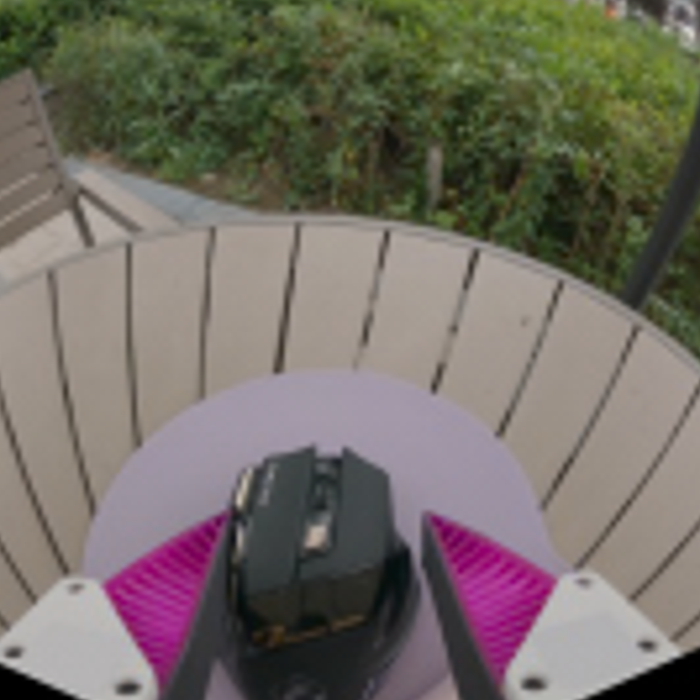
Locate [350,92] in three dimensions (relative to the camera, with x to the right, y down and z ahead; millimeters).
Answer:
(7, -907, 1442)

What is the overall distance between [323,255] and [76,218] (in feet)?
2.117

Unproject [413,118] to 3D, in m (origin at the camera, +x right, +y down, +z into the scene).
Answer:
(0.216, -0.770, 1.389)

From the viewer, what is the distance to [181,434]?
0.228 m

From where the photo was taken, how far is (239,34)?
5.621 ft

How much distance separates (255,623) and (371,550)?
4.9 centimetres

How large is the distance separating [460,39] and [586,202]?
2.592 ft

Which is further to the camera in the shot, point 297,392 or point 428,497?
point 297,392

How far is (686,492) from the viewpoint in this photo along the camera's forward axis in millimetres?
216

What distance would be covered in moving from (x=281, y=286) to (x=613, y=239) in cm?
125.7

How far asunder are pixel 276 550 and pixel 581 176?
52.13 inches

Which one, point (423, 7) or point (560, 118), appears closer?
point (560, 118)

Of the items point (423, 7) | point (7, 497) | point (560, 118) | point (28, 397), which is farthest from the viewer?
point (423, 7)

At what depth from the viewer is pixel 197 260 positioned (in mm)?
325

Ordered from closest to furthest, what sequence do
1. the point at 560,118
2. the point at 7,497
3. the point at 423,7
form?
the point at 7,497 < the point at 560,118 < the point at 423,7

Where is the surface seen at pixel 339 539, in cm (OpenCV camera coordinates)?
(-0.3, 6.7, 15.3)

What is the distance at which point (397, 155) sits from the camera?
1.496 meters

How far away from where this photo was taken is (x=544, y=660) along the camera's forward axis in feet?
0.227

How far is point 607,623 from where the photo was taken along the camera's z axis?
76 mm

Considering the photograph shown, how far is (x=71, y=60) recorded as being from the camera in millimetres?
1754

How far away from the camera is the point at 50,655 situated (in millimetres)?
61

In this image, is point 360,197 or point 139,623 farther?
point 360,197

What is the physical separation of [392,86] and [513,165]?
0.529 meters
